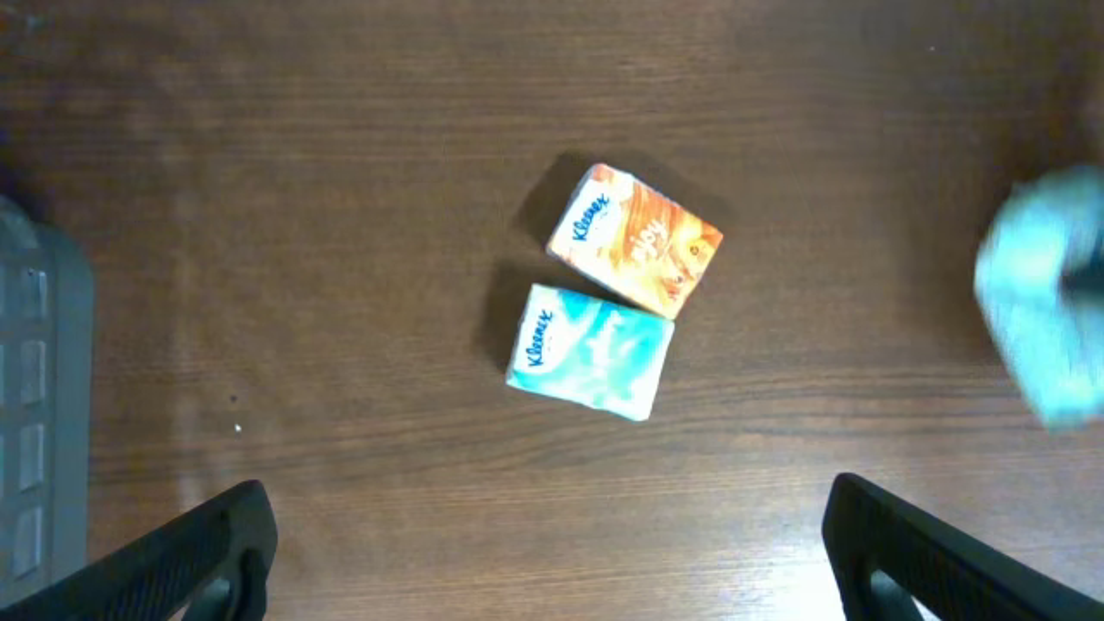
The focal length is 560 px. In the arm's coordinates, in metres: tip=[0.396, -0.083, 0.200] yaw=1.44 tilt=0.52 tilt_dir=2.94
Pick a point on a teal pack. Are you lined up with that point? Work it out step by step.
Teal pack: at (592, 344)
Spot straight below the gripper: (535, 397)
Gap right in the picture ~ 0.026 m
Gap up in the picture ~ 0.030 m
Picture right, in the arm's axes = (cos(yaw), sin(yaw)) = (cos(1.44), sin(1.44)) = (0.130, 0.991)
Picture up, in the arm's axes = (-sin(yaw), cos(yaw)) = (-0.991, 0.130)
Move = gap right * picture right + gap up * picture up = 0.026 * (0.130, 0.991) + 0.030 * (-0.991, 0.130) = (-0.026, 0.030) m
New position = tip + move = (0.396, -0.083) + (-0.026, 0.030) = (0.370, -0.053) m
Length of the move = sqrt((-0.026)**2 + 0.030**2) = 0.040 m
Lined up (within 0.02 m)? 0.040 >= 0.02, so no
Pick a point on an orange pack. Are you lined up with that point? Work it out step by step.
Orange pack: at (630, 238)
Spot straight below the gripper: (535, 397)
Gap right in the picture ~ 0.046 m
Gap up in the picture ~ 0.083 m
Picture right, in the arm's axes = (cos(yaw), sin(yaw)) = (cos(1.44), sin(1.44)) = (0.130, 0.991)
Picture up, in the arm's axes = (-sin(yaw), cos(yaw)) = (-0.991, 0.130)
Move = gap right * picture right + gap up * picture up = 0.046 * (0.130, 0.991) + 0.083 * (-0.991, 0.130) = (-0.076, 0.056) m
New position = tip + move = (0.396, -0.083) + (-0.076, 0.056) = (0.320, -0.027) m
Length of the move = sqrt((-0.076)**2 + 0.056**2) = 0.094 m
Lined up (within 0.02 m)? 0.094 >= 0.02, so no
